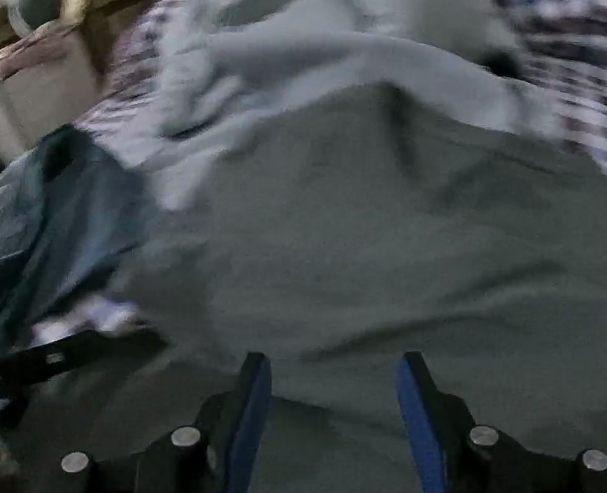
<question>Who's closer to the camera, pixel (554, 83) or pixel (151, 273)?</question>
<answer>Pixel (151, 273)</answer>
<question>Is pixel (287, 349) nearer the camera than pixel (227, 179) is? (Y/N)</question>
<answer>Y</answer>
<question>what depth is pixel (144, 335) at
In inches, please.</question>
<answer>10 inches</answer>
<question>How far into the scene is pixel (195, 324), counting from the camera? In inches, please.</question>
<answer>10 inches</answer>
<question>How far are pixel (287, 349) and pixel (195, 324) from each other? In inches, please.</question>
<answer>3 inches</answer>
